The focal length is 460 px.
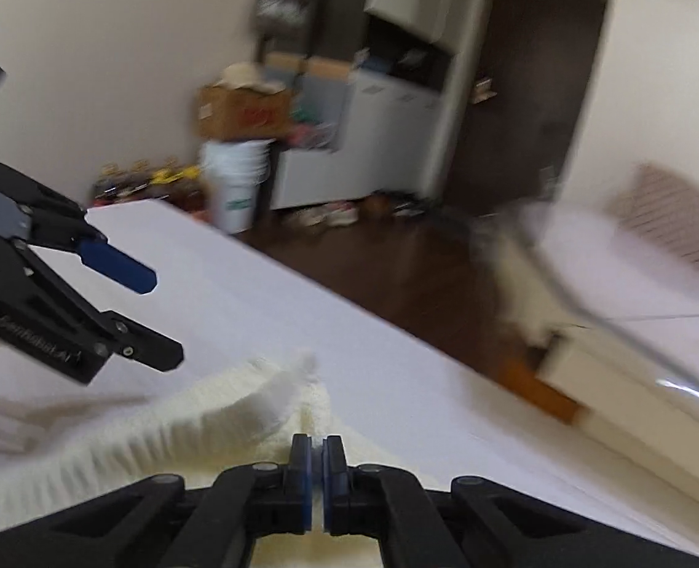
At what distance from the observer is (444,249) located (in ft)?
9.217

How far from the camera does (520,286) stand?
391 millimetres

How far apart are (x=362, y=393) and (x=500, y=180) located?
329.8 cm

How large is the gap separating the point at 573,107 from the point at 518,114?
1.410 ft

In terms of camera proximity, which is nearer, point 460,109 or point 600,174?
point 600,174

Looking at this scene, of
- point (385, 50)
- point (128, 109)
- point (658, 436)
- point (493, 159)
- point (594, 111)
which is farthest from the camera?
point (493, 159)

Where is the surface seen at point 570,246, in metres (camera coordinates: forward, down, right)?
(0.462, -0.046, 0.243)

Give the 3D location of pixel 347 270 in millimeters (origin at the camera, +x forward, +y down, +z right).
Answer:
(2126, -62, -11)

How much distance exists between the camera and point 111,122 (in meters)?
1.653

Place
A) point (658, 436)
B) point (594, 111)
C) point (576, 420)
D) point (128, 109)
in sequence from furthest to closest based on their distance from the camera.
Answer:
point (128, 109) > point (594, 111) > point (576, 420) > point (658, 436)

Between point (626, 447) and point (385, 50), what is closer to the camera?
point (626, 447)

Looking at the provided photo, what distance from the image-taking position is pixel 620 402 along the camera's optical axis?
300mm

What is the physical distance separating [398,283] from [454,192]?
5.386ft

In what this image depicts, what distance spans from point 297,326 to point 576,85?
10.866ft

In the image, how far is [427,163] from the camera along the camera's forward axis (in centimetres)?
342.4

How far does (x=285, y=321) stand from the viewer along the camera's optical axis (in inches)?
14.38

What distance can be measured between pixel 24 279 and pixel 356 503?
0.153 meters

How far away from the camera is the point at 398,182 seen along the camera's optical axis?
321.8 centimetres

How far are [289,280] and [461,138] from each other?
3.327 m

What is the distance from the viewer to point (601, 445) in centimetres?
31.4

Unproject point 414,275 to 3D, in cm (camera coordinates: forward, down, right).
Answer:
(228.8, -4.5, 32.4)

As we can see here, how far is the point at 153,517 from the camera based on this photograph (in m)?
0.067

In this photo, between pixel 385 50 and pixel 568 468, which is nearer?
pixel 568 468
